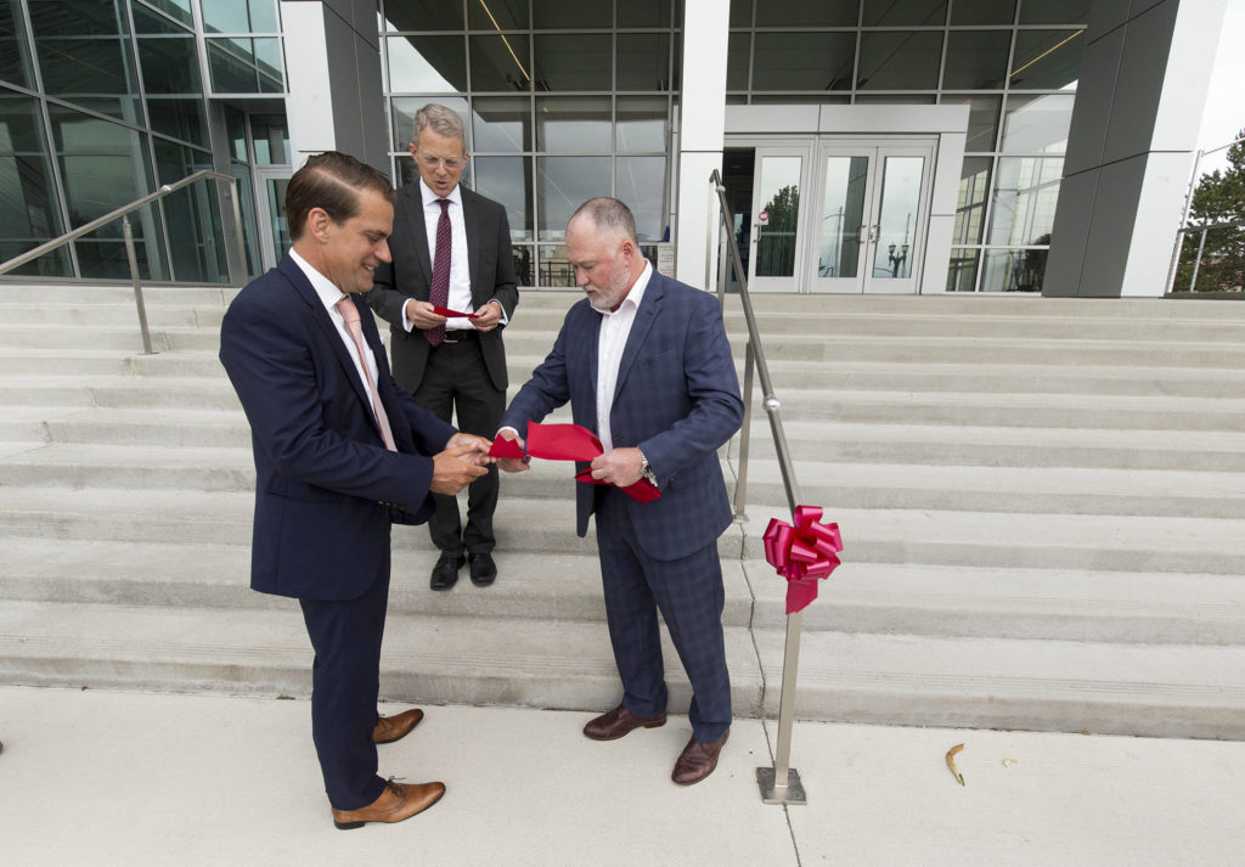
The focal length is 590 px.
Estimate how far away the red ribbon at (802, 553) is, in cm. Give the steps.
Edges: (799, 505), (798, 612)
Real size: about 31.6 cm
Size in pixels = sqrt((799 - 798)^2 + (612 - 505)^2) = 107 px
Depth = focal length * real size / size in pixels = 590 * 31.6 / 107 = 174.2 cm
